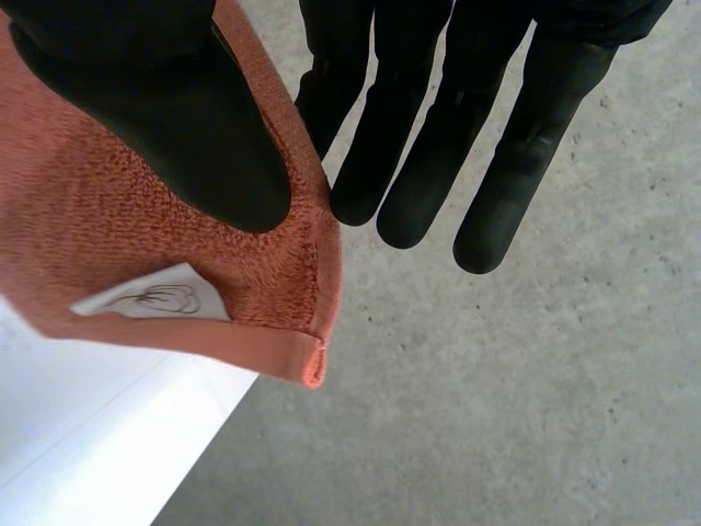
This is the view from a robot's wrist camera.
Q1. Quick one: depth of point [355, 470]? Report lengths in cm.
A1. 82.7 cm

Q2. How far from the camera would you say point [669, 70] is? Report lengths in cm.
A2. 57.9 cm

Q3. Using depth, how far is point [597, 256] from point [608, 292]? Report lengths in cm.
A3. 6.0 cm

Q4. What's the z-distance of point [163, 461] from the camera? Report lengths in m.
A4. 0.483 m

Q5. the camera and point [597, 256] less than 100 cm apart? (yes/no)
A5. yes

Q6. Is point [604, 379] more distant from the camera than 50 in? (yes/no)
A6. no

